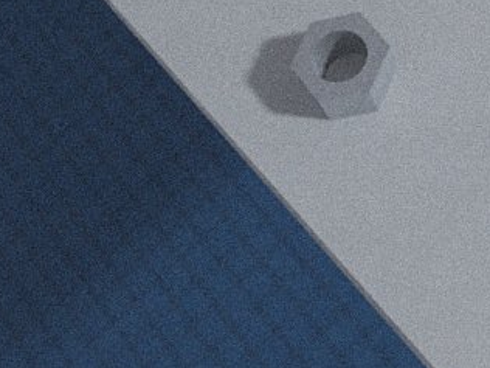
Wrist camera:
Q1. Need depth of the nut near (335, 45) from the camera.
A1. 22.1 centimetres

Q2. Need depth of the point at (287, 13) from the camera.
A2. 24.3 centimetres

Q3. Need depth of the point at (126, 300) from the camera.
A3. 103.6 centimetres

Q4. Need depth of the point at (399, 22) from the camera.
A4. 22.2 centimetres

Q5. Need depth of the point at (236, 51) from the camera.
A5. 24.7 centimetres

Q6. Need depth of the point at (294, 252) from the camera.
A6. 94.0 centimetres

